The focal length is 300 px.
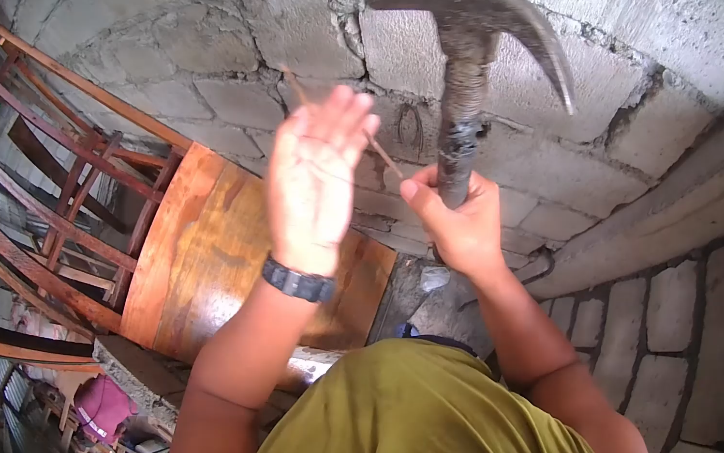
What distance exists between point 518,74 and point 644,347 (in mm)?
724

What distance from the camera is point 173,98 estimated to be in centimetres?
75.9

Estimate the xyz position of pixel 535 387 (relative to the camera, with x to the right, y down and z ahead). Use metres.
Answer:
(0.218, 0.208, 0.293)

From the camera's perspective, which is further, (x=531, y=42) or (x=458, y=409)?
(x=458, y=409)

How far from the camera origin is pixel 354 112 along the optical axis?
10.71 inches

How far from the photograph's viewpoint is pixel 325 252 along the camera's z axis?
27.4cm

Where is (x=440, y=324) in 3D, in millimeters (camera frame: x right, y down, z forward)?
(383, 487, 1388)

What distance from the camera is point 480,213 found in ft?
0.822

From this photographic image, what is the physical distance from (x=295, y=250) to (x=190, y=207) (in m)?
0.964

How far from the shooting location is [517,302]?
0.288m

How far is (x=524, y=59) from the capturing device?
303mm

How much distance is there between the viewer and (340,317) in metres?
1.420

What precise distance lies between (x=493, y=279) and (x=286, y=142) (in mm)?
236

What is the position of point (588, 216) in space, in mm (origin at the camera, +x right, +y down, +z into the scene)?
(547, -24, 568)

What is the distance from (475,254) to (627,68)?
323 mm

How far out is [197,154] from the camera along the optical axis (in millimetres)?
1017

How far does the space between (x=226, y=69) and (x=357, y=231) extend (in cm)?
95.2

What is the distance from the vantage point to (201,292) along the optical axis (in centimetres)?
101.5

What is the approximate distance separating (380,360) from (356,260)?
1.059 meters
